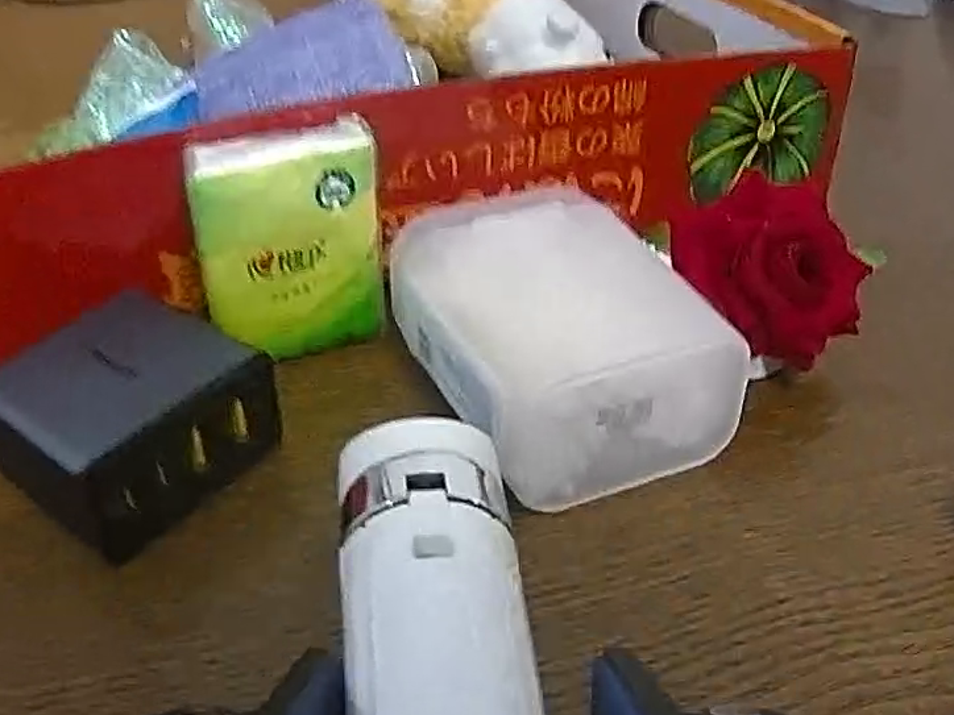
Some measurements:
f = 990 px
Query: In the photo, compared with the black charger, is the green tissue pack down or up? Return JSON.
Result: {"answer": "up"}
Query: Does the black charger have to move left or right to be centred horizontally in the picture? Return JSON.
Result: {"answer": "right"}
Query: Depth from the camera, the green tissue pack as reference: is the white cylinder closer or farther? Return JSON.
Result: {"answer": "closer"}
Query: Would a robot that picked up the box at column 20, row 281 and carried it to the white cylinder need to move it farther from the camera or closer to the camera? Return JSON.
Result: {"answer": "closer"}
